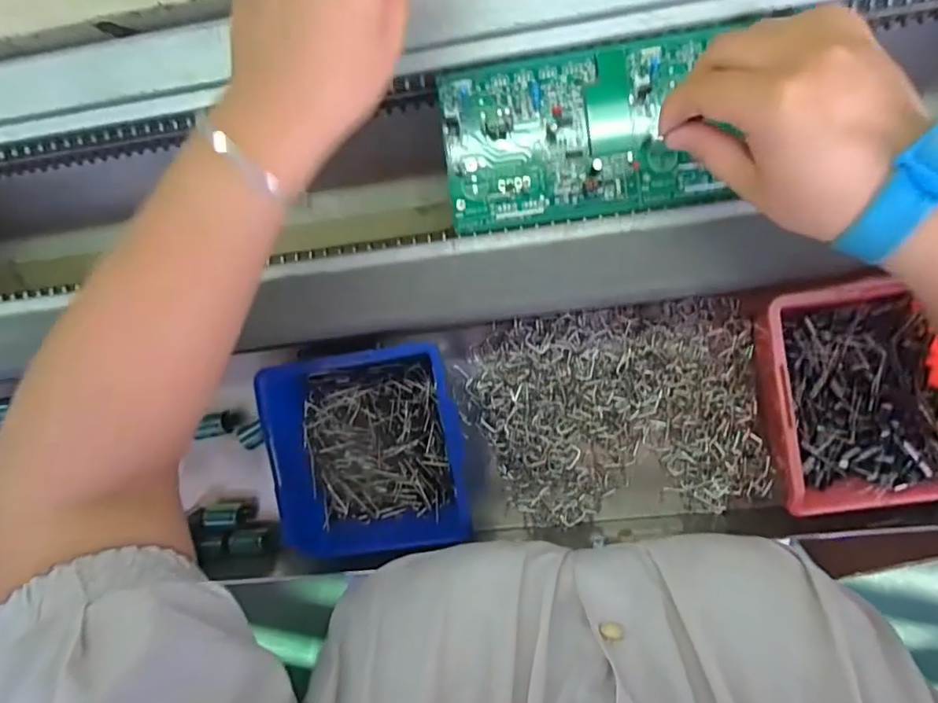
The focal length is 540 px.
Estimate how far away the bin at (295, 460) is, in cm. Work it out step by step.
Edges: (349, 353), (381, 551)
Actual size: about 13.3 cm
Apparent size = sqrt((381 - 349)^2 + (551 - 353)^2) = 201 px
Distance = focal length * actual size / apparent size = 540 * 13.3 / 201 = 35.7 cm
